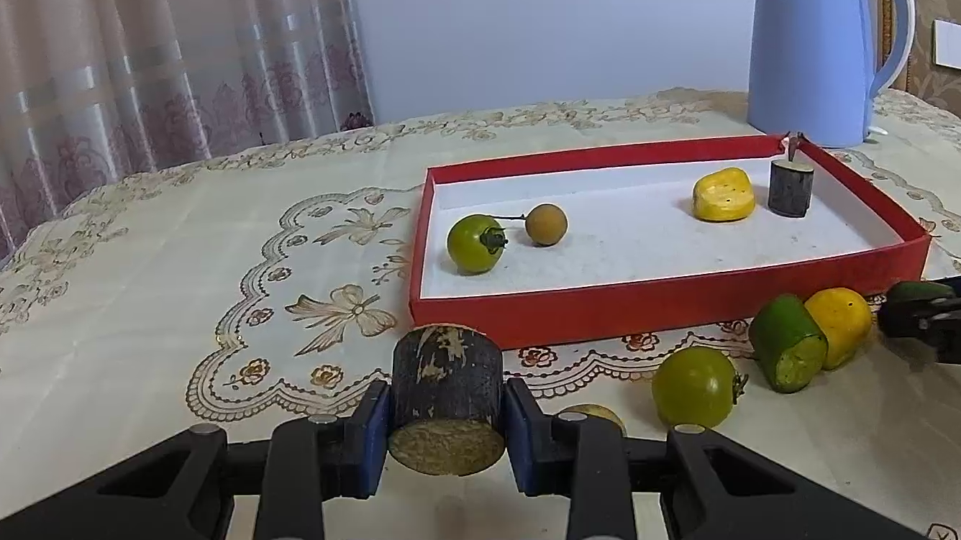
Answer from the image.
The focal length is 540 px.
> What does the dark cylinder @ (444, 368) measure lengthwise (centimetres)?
4.0
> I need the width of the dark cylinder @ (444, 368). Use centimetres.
2.6
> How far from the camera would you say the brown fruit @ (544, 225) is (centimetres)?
33.2
